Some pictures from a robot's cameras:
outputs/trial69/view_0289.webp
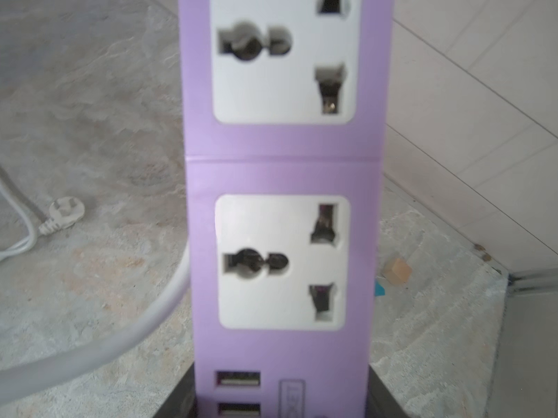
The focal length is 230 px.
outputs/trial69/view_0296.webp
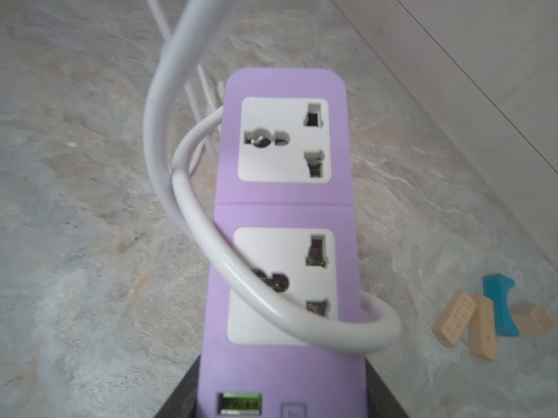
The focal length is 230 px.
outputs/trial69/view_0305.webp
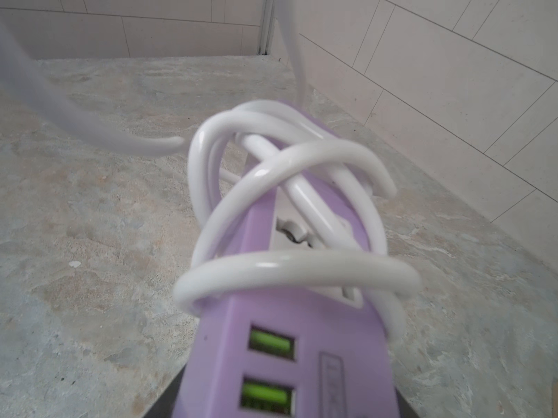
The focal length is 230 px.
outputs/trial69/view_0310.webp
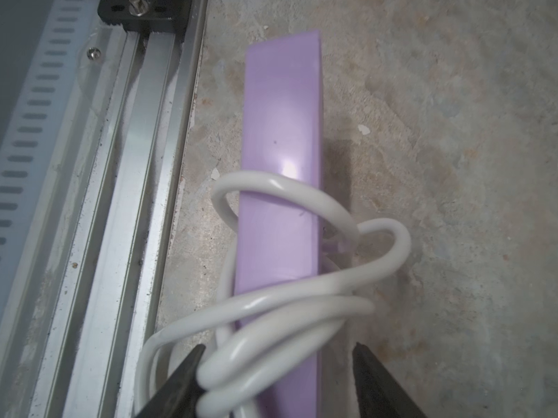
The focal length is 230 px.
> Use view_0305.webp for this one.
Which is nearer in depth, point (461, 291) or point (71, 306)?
point (71, 306)
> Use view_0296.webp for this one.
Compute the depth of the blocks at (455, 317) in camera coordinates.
306 mm
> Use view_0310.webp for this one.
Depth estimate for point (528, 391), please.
124 mm
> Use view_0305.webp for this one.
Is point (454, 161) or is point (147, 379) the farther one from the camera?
point (454, 161)
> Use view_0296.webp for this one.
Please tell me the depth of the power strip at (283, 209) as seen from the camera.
79 mm
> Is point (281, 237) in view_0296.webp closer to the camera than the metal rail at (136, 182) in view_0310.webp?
yes
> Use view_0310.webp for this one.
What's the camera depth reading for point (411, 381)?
126 mm
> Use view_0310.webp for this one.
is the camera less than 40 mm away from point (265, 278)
no
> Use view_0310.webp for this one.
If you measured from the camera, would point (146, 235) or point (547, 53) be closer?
point (146, 235)
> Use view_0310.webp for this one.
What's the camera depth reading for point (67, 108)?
188 mm
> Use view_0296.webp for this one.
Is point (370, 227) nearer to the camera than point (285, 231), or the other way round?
point (285, 231)
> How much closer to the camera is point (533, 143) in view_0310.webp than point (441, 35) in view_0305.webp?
264 mm
